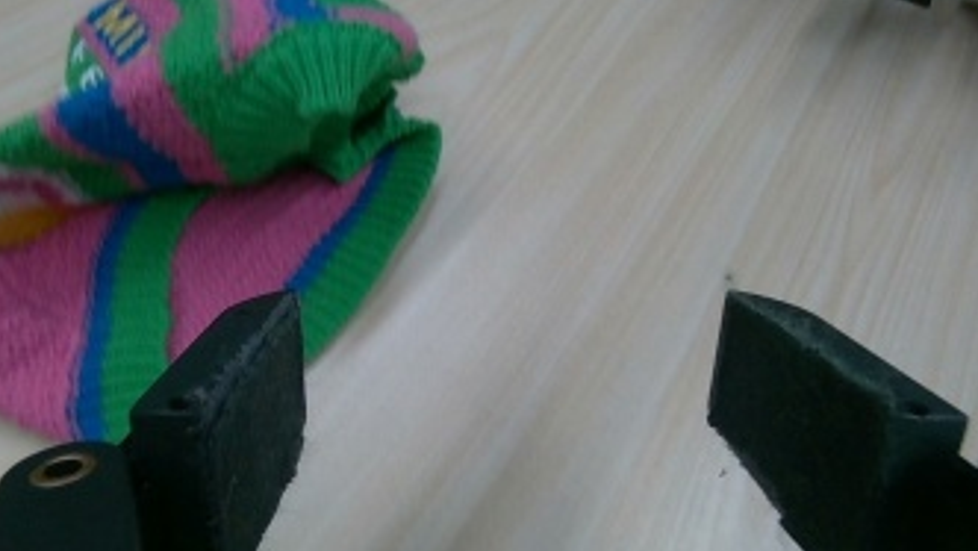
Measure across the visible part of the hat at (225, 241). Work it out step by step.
True span ≈ 10.0 cm
Opposite edges: (64, 94), (331, 339)
Span in pixels = √((331 − 64)² + (339 − 94)²) = 362 px
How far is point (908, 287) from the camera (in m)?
0.230
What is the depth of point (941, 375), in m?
0.211
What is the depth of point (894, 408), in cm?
6.7
